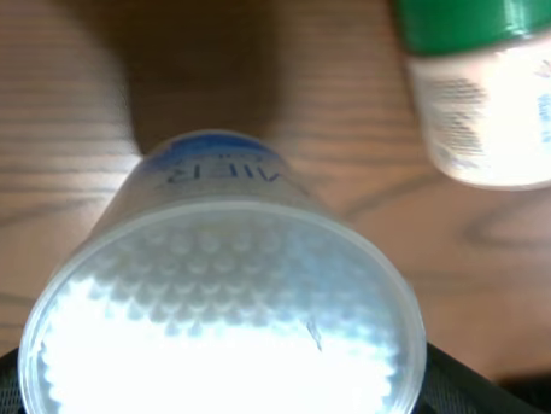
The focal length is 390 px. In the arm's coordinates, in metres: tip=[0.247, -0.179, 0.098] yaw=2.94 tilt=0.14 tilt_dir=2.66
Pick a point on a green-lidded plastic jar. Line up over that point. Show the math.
Green-lidded plastic jar: pixel (508, 58)
Where the gripper would land: (219, 356)
Gap right in the picture ≈ 0.099 m
Gap up in the picture ≈ 0.062 m
Picture right, in the arm's axes = (cos(yaw), sin(yaw)) = (cos(2.94), sin(2.94)) = (-0.980, 0.200)
Picture up, in the arm's axes = (-sin(yaw), cos(yaw)) = (-0.200, -0.980)
Move = gap right × picture right + gap up × picture up = 0.099 × (-0.980, 0.200) + 0.062 × (-0.200, -0.980) = (-0.109, -0.041) m
Goal = tip + move = (0.247, -0.179) + (-0.109, -0.041) = (0.138, -0.220) m
Distance to move = √((-0.109)² + (-0.041)²) = 0.116 m
Lined up before moving (within 0.02 m)? 0.116 ≥ 0.02, so no
